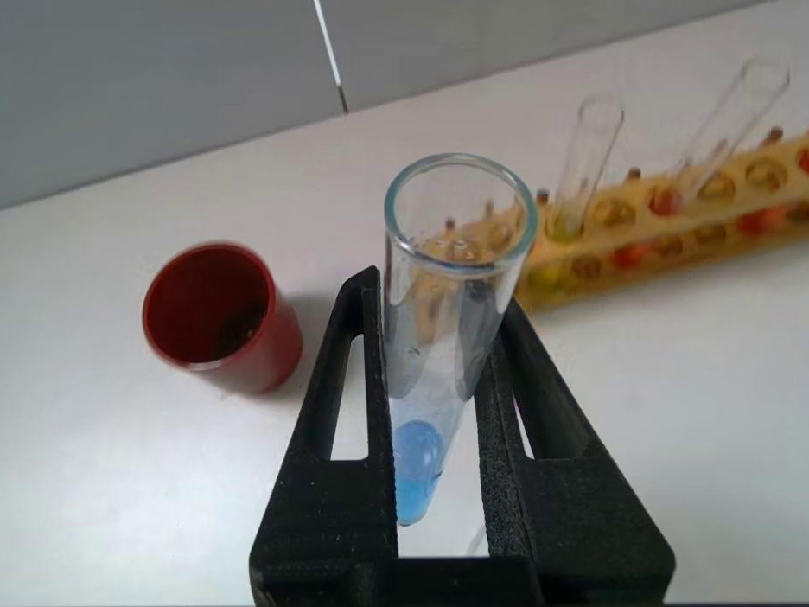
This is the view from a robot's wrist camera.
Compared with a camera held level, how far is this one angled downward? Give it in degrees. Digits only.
66
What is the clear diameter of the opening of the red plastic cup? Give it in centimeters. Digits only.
8
